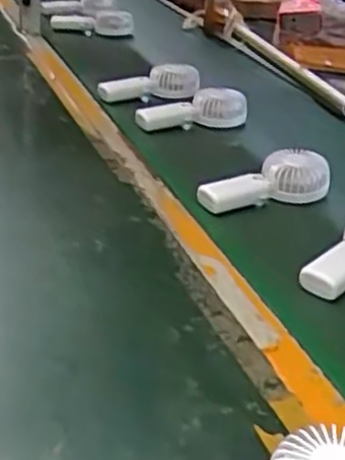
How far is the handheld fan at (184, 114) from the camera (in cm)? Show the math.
Edges: (135, 112), (247, 108)
Real size ≈ 18.0 cm
Size in the image = √((247 − 135)² + (112 − 108)²) = 112 px
Focal length ≈ 730 px
Depth = focal length × real size / size in the image = 730 × 18.0 / 112 = 117.3 cm
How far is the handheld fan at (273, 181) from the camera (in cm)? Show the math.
Edges: (196, 192), (331, 176)
Real size ≈ 17.5 cm
Size in the image = √((331 − 196)² + (192 − 176)²) = 136 px
Depth = focal length × real size / size in the image = 730 × 17.5 / 136 = 93.9 cm
